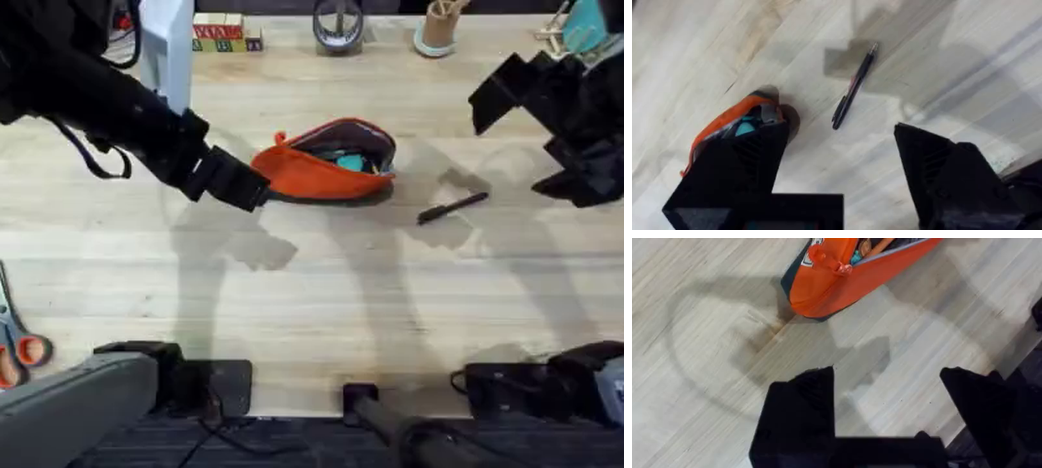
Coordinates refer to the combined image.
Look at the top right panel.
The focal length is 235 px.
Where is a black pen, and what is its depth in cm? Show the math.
Pixel: (855, 85)
Edge pixels: (832, 128), (876, 43)
Size in the image = √((876 − 832)² + (128 − 43)²) = 96 px
Physical size ≈ 14.1 cm
Depth = focal length × physical size ÷ size in the image = 235 × 14.1 ÷ 96 = 34.5 cm
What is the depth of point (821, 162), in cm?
40.8
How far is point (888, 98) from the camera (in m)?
0.338
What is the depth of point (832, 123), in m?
0.374
